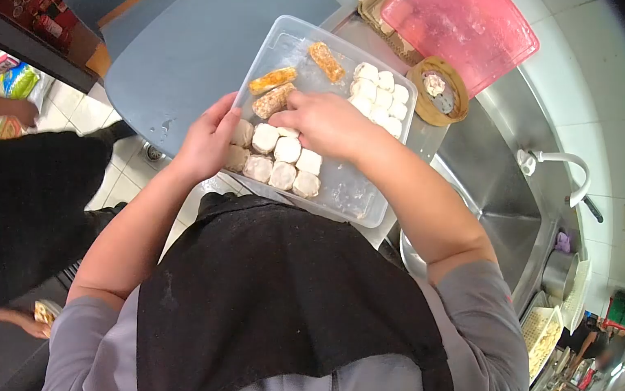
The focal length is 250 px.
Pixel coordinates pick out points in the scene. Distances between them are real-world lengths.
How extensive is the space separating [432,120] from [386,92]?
11.6 centimetres

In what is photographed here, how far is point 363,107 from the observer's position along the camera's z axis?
16.54 inches

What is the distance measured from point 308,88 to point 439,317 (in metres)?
0.40

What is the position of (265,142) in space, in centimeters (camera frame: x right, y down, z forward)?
(-6.8, -7.9, 36.2)

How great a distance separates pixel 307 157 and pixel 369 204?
0.15m

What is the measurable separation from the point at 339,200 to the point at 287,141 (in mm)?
136

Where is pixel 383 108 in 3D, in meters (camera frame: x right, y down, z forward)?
(0.133, -0.160, 0.432)

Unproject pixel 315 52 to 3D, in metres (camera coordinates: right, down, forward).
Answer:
(0.010, -0.250, 0.387)

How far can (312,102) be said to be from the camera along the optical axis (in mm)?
323

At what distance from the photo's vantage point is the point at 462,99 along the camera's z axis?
1.543 ft

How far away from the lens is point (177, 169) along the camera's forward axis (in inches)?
11.06

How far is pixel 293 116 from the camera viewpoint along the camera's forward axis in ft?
1.08

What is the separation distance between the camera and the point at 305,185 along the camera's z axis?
0.39 m

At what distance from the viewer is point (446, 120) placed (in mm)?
436

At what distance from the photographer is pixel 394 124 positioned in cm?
44.0

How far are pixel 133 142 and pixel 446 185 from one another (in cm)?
129.4

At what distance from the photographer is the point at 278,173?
37.6cm

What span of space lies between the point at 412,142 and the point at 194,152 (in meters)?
0.42
